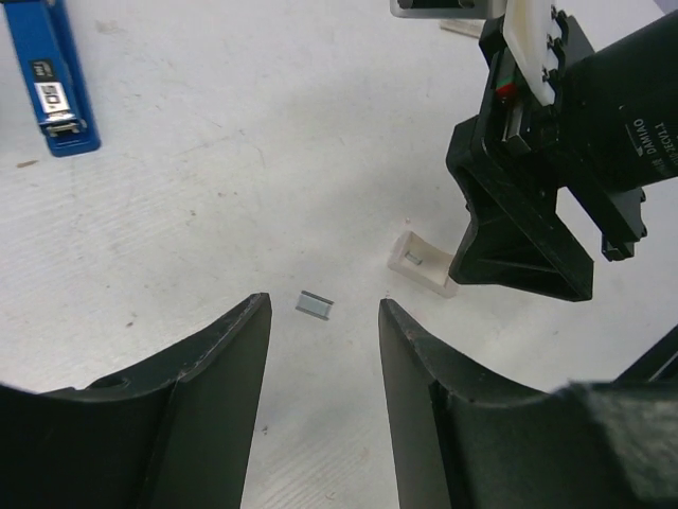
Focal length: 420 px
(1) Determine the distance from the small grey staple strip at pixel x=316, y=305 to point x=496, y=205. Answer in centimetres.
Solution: Around 15.5 cm.
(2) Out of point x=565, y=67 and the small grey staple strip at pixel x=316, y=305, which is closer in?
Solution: Should be point x=565, y=67.
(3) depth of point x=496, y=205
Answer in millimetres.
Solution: Approximately 173 mm.
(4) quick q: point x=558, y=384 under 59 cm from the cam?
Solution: yep
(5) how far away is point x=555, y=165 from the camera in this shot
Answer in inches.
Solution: Around 5.9 in.
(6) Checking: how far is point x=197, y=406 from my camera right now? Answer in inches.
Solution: Close to 3.1 in.
